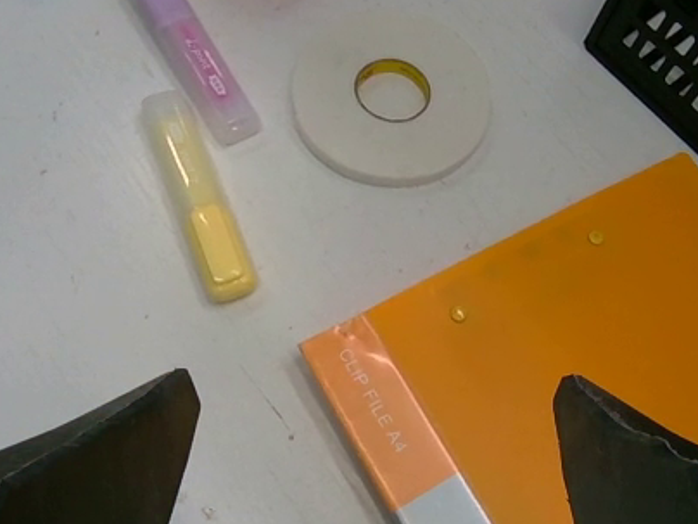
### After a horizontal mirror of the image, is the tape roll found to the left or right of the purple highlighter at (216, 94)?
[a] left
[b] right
a

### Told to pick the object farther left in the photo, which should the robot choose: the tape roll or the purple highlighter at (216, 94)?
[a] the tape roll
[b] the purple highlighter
b

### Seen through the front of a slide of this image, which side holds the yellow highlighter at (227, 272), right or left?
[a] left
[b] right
a

